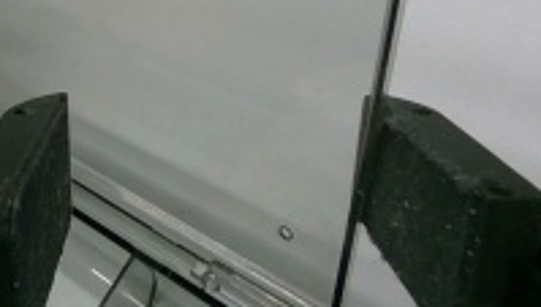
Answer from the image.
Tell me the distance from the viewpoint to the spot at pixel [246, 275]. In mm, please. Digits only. 130
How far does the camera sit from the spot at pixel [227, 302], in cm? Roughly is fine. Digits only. 13
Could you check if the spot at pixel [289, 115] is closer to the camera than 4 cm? no
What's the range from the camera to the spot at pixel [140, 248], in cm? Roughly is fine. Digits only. 14
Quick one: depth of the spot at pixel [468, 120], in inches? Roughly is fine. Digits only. 7
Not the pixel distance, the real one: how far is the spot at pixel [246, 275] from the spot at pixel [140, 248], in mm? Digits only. 30
